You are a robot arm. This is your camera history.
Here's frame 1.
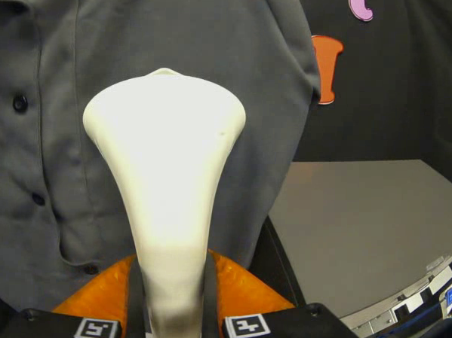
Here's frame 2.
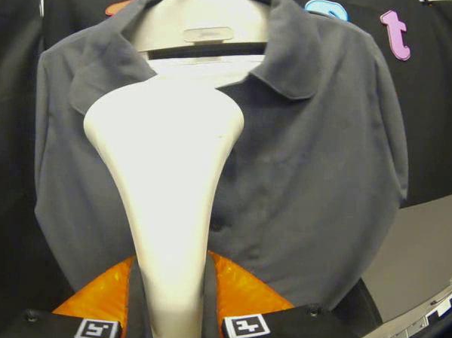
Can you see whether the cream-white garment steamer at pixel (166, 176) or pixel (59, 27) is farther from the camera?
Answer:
Pixel (59, 27).
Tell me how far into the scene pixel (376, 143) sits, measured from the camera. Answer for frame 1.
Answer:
1.123 metres.
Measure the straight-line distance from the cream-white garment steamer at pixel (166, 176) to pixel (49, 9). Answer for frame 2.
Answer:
1.087 metres.
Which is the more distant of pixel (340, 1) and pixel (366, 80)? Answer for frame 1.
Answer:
Pixel (366, 80).
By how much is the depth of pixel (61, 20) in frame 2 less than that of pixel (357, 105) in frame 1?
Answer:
0.408 metres.
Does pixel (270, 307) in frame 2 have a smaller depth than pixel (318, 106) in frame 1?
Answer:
Yes.
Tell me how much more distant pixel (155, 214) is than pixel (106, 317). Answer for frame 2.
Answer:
0.048 metres.
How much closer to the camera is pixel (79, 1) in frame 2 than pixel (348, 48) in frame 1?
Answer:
0.267 metres.
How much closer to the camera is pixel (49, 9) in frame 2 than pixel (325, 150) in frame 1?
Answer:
0.547 metres.
